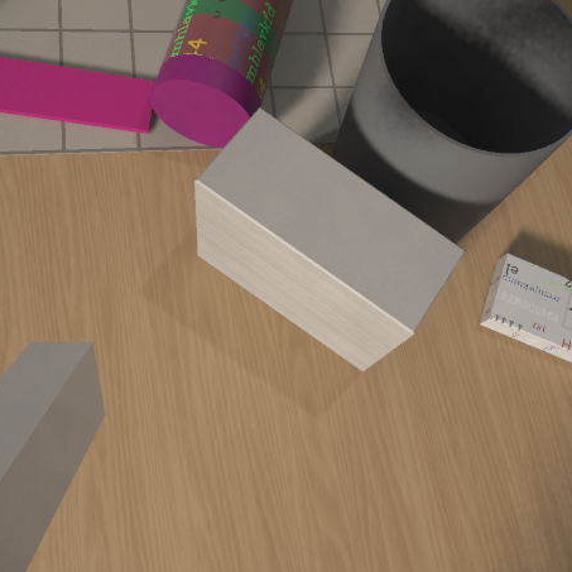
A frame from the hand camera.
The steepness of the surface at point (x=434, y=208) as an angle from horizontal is 89°.
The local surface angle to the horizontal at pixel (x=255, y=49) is 43°.
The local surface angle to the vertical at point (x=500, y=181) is 0°.
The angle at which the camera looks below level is 71°.
